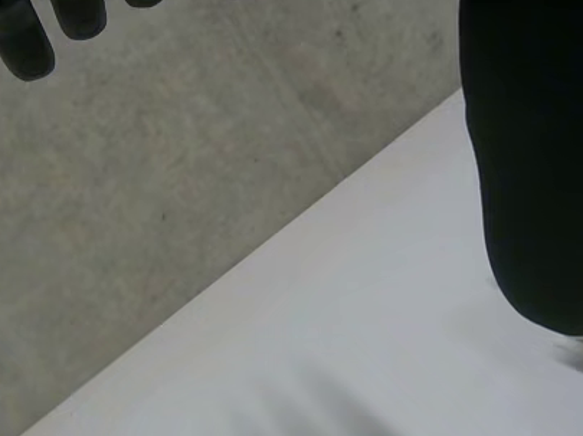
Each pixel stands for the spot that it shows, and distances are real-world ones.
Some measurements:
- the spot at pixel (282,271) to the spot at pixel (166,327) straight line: 16 cm
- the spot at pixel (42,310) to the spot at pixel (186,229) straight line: 19 cm
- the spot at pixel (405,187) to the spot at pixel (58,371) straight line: 44 cm
